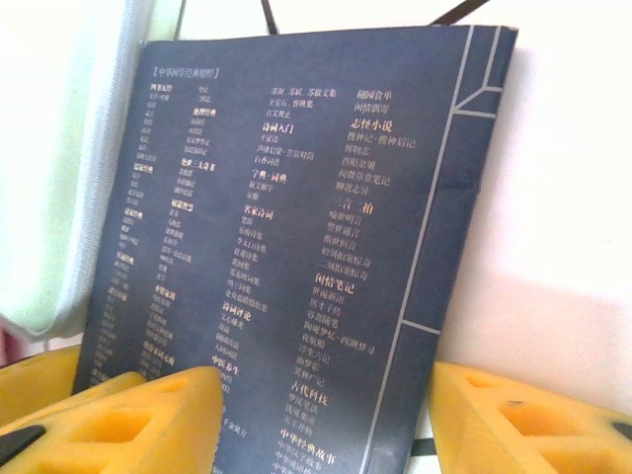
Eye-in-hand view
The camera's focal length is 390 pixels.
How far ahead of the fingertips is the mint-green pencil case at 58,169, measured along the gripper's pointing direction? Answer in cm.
7.5 cm

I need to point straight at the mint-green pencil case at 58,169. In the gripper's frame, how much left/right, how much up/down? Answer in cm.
left by 10.0 cm; up by 3.1 cm

